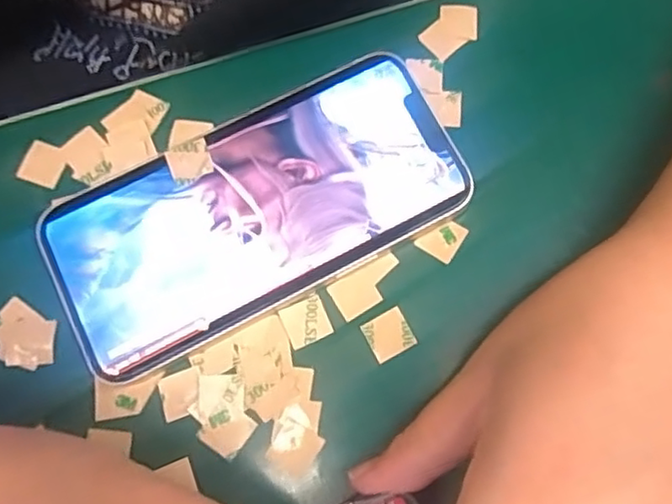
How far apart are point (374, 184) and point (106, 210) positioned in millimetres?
96

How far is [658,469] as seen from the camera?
141 mm

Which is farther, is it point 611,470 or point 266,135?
point 266,135

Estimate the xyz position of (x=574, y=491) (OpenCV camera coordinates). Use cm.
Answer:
(5.4, 5.4, 13.7)

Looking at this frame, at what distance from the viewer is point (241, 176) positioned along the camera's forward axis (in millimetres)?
237

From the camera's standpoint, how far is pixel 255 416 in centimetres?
22.3

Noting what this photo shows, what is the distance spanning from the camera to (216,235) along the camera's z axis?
0.234 m

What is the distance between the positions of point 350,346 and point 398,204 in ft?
0.174

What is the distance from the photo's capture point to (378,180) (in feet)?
0.753

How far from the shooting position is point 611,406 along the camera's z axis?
14.4cm

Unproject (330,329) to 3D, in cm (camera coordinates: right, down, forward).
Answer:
(-0.1, 2.7, 22.8)

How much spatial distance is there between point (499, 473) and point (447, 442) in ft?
0.157

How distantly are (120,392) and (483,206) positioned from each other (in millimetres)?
144

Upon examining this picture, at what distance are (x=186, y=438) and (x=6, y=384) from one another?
0.064 metres

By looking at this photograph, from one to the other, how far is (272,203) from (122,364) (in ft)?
0.240

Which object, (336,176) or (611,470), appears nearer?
(611,470)

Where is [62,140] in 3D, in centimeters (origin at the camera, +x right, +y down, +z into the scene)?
(-10.1, -4.2, 25.9)

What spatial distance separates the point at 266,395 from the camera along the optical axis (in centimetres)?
22.4

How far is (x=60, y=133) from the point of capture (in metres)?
0.260

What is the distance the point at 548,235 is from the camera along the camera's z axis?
0.744ft
